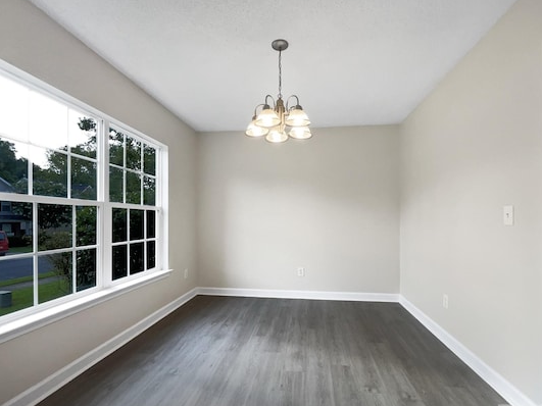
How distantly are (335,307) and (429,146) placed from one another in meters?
2.35

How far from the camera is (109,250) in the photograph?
263 centimetres

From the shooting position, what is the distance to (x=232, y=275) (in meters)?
4.34

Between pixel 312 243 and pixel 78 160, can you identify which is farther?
pixel 312 243

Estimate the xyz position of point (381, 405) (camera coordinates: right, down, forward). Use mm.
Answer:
(726, 1337, 1716)

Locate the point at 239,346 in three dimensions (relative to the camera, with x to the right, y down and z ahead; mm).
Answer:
(-303, 1389, 2577)

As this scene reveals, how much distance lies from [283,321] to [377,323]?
1.10 m

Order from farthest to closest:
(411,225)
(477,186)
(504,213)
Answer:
(411,225) → (477,186) → (504,213)

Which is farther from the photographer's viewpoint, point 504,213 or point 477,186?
point 477,186

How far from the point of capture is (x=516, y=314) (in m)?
1.69

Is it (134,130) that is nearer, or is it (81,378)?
(81,378)

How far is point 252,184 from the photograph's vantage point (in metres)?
4.39

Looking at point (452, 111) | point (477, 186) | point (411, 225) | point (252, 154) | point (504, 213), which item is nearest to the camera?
point (504, 213)

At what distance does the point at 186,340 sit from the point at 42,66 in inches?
99.5

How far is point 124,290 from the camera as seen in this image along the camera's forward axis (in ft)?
8.66

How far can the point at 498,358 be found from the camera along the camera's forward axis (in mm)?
1850

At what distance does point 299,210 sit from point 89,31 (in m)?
3.08

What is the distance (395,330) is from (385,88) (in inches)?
104

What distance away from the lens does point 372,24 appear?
2060 millimetres

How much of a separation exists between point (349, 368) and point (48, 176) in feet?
9.10

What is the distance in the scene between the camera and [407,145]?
3.77 m

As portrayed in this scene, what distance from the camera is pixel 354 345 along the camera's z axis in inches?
102

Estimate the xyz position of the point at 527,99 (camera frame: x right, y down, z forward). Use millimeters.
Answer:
(1563, -625, 1687)
